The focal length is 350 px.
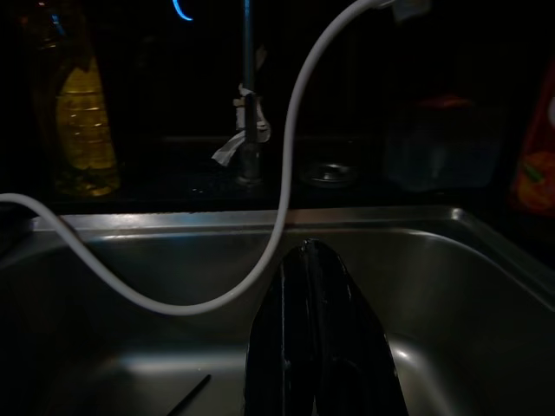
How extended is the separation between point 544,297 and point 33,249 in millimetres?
514

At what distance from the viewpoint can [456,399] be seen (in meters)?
0.39

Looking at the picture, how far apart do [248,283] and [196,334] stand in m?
0.11

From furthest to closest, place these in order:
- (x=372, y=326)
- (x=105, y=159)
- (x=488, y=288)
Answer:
(x=105, y=159) > (x=488, y=288) > (x=372, y=326)

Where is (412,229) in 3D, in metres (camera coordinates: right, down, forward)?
(0.165, 0.034, 0.422)

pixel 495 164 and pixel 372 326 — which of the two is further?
pixel 495 164

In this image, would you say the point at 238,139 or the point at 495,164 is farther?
the point at 495,164

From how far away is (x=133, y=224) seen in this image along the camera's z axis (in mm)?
408

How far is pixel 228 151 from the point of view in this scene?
1.318ft

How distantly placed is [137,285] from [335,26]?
0.35 metres

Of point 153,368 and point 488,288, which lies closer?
point 488,288

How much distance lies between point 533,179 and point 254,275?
12.99 inches

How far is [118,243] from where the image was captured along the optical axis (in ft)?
1.31

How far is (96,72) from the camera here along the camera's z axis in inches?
15.39

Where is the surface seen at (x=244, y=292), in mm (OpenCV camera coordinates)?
(-37, 106, 409)

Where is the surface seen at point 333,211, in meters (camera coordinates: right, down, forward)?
(0.071, 0.013, 0.432)

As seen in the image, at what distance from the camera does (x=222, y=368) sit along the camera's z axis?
1.482ft

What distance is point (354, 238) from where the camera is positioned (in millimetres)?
422

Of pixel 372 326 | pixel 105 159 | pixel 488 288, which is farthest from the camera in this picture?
pixel 105 159

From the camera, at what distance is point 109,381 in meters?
0.43

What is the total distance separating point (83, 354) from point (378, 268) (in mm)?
371

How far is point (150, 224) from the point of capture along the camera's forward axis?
410 mm

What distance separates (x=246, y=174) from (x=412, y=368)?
0.32 metres
